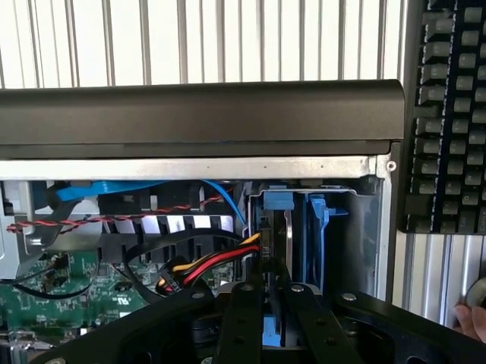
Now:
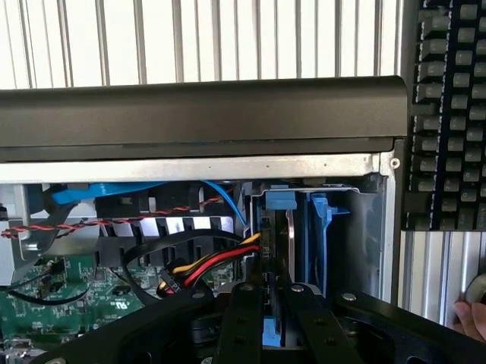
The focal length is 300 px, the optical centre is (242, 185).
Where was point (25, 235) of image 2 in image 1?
[29, 230]
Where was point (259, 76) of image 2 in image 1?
[262, 77]
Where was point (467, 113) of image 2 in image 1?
[470, 116]
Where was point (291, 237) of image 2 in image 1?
[289, 237]
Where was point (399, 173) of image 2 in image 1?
[396, 175]
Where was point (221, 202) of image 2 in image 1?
[221, 202]
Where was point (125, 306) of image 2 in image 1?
[127, 302]
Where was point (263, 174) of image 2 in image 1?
[261, 175]
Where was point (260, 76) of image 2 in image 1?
[263, 78]
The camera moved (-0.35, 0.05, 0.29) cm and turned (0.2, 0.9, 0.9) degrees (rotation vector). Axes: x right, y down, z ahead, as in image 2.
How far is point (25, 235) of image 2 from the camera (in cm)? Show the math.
Same point in image 1: (29, 230)
Lens distortion: small
Corrected for the turn = (29, 230) rotated by (-0.2, -0.9, -0.9) degrees = (22, 235)
Parallax in x = 22 - 25 = -3 px, too small to triangulate
Depth by eye ≈ 16.3 cm
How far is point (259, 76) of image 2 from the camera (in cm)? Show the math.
Same point in image 1: (262, 77)
Lens distortion: small
Corrected for the turn = (262, 77) rotated by (-0.2, -0.9, -0.9) degrees = (256, 78)
Parallax in x = 256 - 259 = -3 px, too small to triangulate
Depth by eye ≈ 31.0 cm
